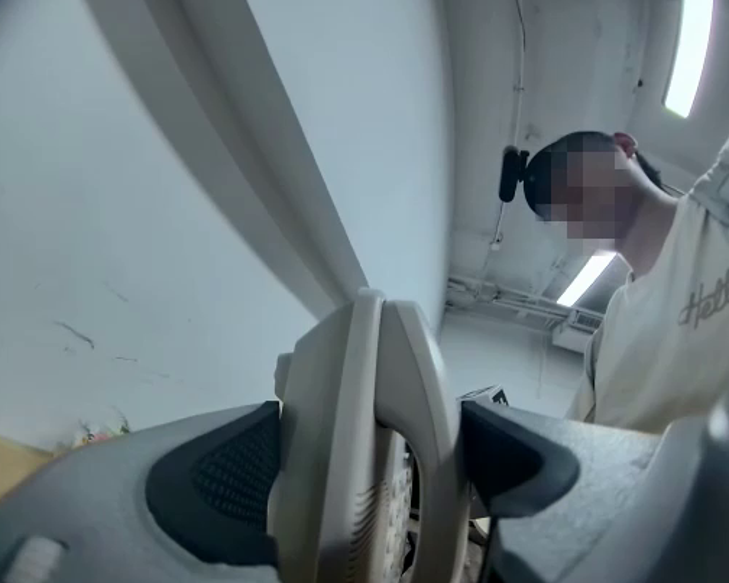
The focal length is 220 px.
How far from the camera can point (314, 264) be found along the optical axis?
73.2 cm

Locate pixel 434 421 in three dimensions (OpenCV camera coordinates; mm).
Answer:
(22, 42, 62)

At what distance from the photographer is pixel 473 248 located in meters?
2.422

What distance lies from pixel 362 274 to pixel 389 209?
266mm

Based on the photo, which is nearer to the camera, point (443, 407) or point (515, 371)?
point (443, 407)

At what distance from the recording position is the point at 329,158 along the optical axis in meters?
0.431

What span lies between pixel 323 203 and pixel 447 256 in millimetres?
2194

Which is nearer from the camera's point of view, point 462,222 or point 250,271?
point 250,271

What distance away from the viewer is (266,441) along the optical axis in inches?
2.72

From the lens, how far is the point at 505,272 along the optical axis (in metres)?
2.603

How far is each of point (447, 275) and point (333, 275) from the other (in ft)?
8.064

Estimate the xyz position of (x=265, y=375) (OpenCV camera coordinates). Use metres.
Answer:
(-0.308, 0.256, 0.623)

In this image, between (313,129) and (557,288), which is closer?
(313,129)

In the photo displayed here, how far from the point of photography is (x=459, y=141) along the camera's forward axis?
1.558 metres

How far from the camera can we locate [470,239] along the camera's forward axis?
2.341 m

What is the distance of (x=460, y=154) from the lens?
1645 mm

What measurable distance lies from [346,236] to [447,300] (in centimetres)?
329.2

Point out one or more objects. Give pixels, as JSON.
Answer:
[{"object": "handset", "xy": [362, 482]}]
